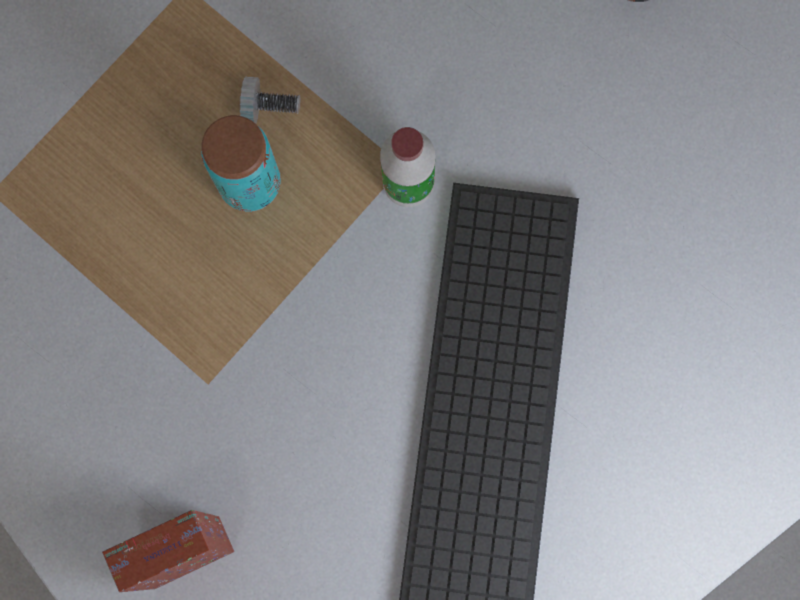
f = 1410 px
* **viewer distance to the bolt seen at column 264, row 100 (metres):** 1.45
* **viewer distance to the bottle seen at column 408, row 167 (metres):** 1.34
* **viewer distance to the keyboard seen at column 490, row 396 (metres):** 1.41
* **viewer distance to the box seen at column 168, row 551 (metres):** 1.23
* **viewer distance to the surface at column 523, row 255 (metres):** 1.43
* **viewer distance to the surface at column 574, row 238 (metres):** 1.44
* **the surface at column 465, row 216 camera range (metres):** 1.44
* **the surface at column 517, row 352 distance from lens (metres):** 1.41
